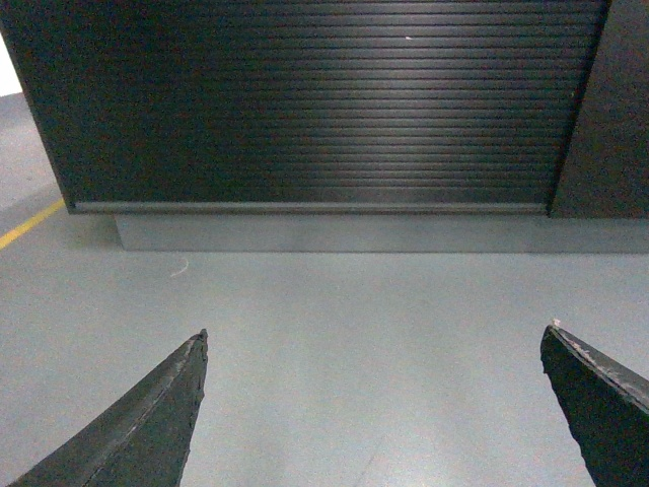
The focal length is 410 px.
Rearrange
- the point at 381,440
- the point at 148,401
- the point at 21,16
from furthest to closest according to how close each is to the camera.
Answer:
the point at 21,16
the point at 381,440
the point at 148,401

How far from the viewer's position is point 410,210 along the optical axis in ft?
3.672

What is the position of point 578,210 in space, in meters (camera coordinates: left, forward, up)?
(-0.630, 1.050, 0.110)

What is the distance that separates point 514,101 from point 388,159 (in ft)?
1.048

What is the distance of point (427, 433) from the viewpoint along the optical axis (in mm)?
720

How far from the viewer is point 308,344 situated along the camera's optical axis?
3.021ft

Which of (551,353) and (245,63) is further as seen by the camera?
(245,63)

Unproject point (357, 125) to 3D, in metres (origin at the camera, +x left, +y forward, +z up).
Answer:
(-0.060, 1.003, 0.314)

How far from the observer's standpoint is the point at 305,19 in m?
0.885

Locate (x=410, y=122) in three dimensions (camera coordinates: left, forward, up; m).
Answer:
(-0.187, 0.996, 0.319)

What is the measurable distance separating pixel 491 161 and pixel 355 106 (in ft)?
1.223

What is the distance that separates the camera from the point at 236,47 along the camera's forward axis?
2.987 feet

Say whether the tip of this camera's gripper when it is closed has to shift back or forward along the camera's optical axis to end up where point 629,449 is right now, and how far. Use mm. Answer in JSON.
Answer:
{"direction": "back", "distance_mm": 29}

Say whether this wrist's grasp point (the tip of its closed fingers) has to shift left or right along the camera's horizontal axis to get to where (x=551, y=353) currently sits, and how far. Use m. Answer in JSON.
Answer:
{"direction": "right", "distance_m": 0.041}

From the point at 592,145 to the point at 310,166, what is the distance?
26.67 inches

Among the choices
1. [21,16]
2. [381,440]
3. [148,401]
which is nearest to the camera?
[148,401]

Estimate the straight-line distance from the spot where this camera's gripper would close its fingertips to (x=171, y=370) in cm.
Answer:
4.5

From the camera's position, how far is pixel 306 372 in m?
0.843

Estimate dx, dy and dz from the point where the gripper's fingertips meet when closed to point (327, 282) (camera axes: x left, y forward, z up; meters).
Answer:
(0.025, 1.050, -0.059)

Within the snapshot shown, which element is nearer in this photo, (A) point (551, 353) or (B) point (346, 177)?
(A) point (551, 353)

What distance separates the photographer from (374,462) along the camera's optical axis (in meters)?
0.679

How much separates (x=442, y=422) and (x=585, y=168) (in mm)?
721

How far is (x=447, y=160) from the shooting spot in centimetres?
104.0

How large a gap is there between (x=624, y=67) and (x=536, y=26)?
0.212 metres

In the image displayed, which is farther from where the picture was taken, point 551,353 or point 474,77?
point 474,77

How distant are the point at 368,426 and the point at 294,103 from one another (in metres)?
0.727

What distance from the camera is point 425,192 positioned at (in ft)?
3.551
